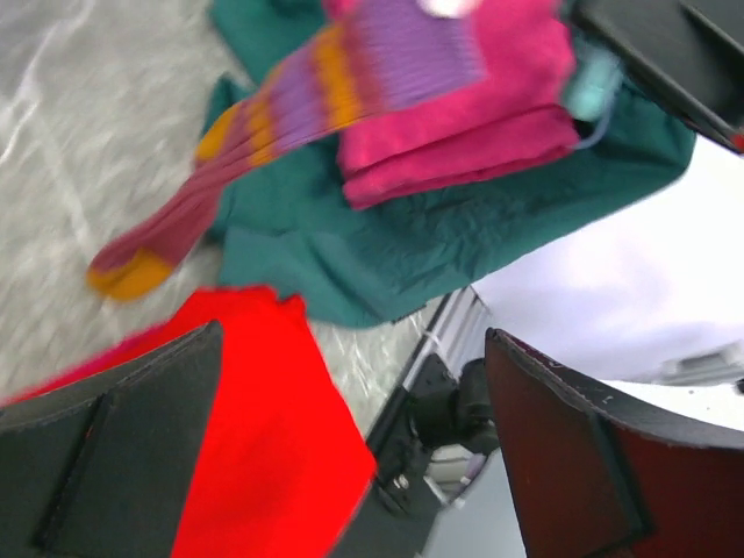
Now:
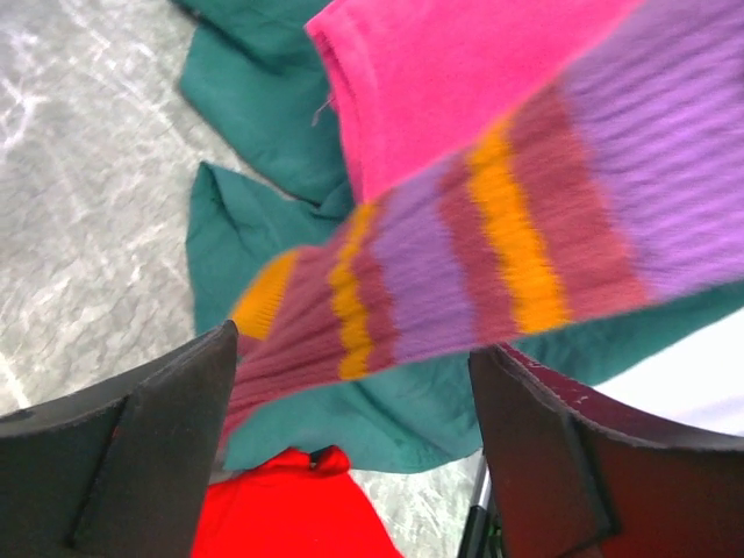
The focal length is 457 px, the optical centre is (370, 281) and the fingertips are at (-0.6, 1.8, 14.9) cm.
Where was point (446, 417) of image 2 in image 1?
[383, 289]
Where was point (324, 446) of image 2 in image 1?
[290, 293]
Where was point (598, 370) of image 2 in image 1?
[493, 259]
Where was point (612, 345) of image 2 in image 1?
[504, 244]
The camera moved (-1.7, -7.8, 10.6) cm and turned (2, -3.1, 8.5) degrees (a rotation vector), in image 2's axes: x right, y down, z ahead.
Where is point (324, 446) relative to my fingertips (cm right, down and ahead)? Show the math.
Match in image 1: (290, 293)
Lens distortion: small
Corrected for the turn = (290, 293) rotated by (-2, 3.1, -8.5) degrees = (319, 319)
Disparity in y = 319 - 446 = -127 px
Pixels from centre = 319 - 281 = 38 px
Depth = (focal length * move down - pixels from centre * move ahead) / disparity = (457 * (-7.8) - 38 * 10.6) / (-127) = (-3564.6 - 402.8) / (-127) = -3967.4 / (-127) = 31.2 cm
Right of the camera = (x - centre x) * depth / focal length = (324 - 370) * 31.2 / 457 = -3.1 cm
Down from the camera = (y - centre y) * depth / focal length = (446 - 281) * 31.2 / 457 = 11.3 cm
From the fingertips = (right, down, depth) - fingertips = (-3.1, 11.3, 31.2) - (-0.6, 1.8, 14.9) = (-2.5, 9.5, 16.3) cm
Would closing now pinch that exact spot? no
